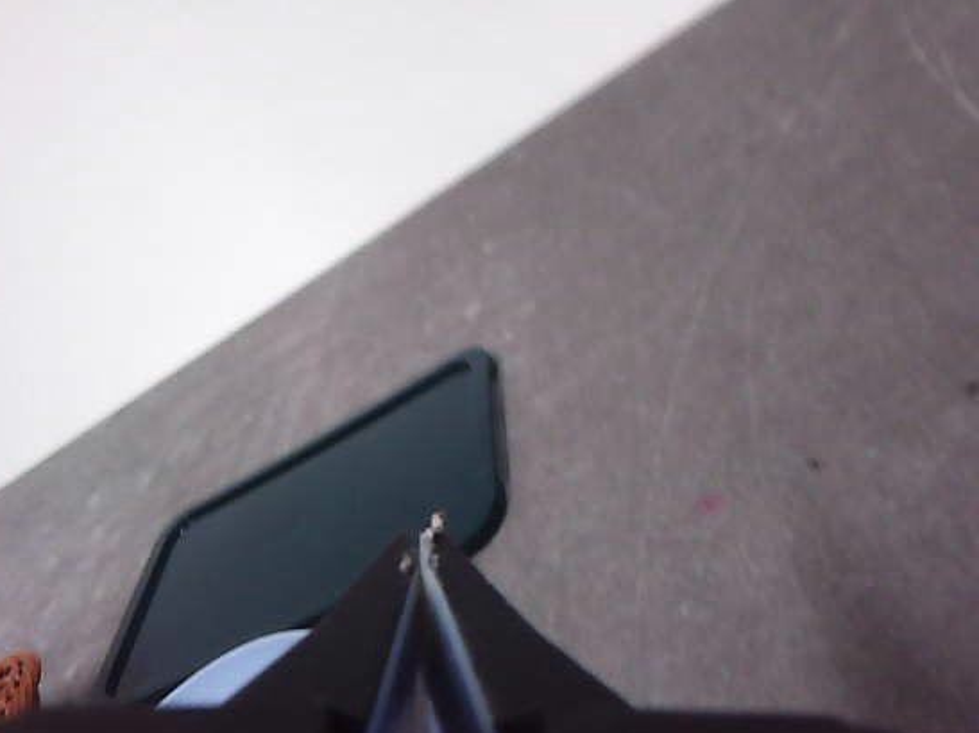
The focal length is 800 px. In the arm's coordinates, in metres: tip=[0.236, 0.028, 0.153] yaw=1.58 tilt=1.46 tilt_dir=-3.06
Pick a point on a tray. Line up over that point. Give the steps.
Tray: pixel (319, 528)
Where the gripper would land: below the picture
Offset right in the picture ≈ -0.150 m
Offset up in the picture ≈ 0.255 m
Picture right, in the arm's axes = (cos(yaw), sin(yaw)) = (cos(1.58), sin(1.58)) = (-0.009, 1.000)
Picture up, in the arm's axes = (-sin(yaw), cos(yaw)) = (-1.000, -0.009)
Move = offset right × picture right + offset up × picture up = -0.150 × (-0.009, 1.000) + 0.255 × (-1.000, -0.009) = (-0.254, -0.152) m
New position = tip + move = (0.236, 0.028) + (-0.254, -0.152) = (-0.018, -0.124) m
Distance to move = √((-0.254)² + (-0.152)²) = 0.296 m
Already lined up (within 0.02 m)? 0.296 ≥ 0.02, so no
